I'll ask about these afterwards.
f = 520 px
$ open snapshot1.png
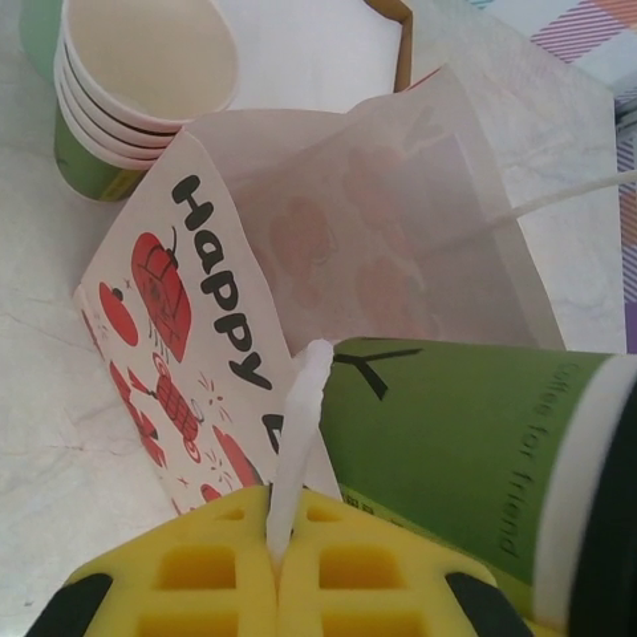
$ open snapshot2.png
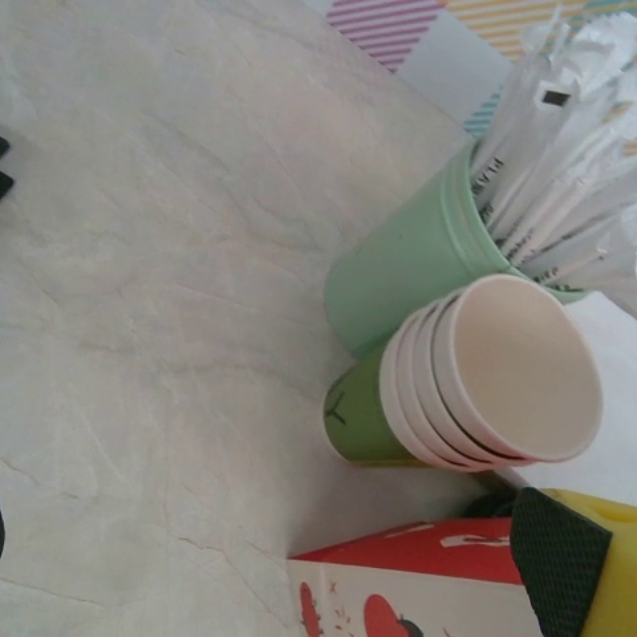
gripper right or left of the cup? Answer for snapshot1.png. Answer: right
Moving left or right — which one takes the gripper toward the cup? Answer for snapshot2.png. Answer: right
